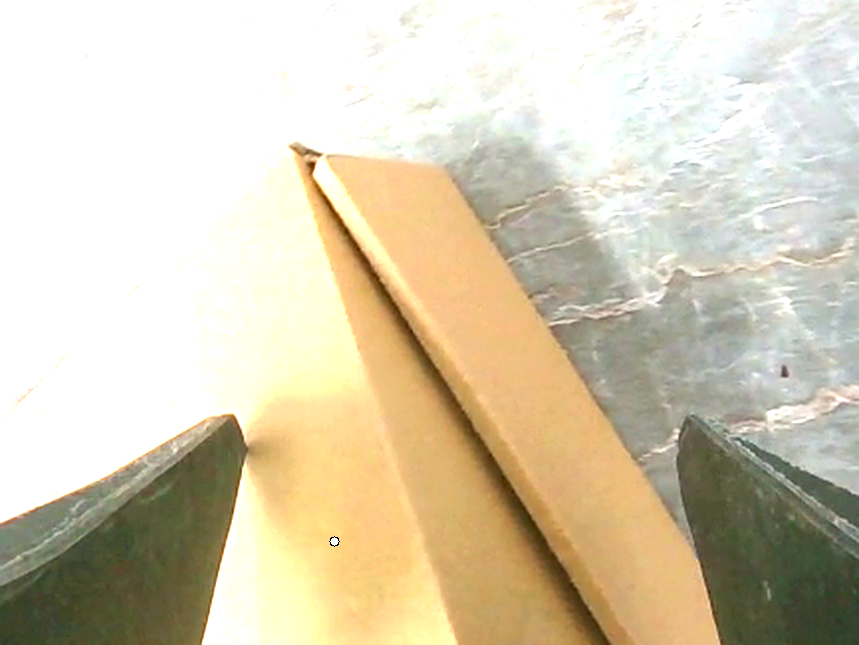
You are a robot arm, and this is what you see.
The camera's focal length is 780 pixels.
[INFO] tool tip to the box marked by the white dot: 3.0 centimetres.
